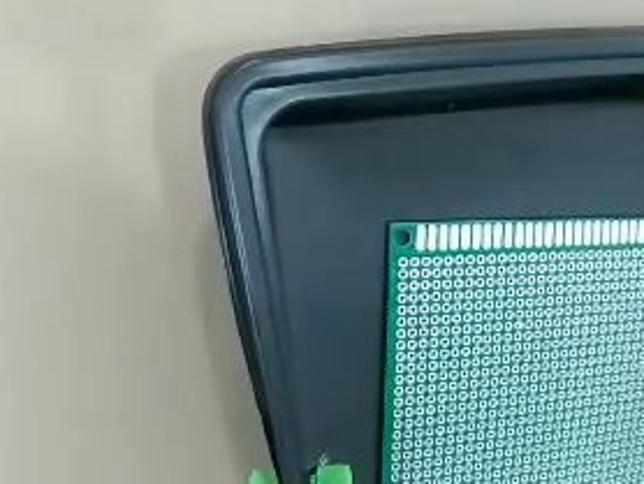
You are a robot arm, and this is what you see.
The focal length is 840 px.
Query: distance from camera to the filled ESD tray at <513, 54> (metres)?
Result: 0.139
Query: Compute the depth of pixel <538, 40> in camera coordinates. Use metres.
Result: 0.140
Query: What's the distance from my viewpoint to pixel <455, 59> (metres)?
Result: 0.135
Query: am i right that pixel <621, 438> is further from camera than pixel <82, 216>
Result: Yes
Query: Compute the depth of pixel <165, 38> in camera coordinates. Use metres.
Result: 0.151
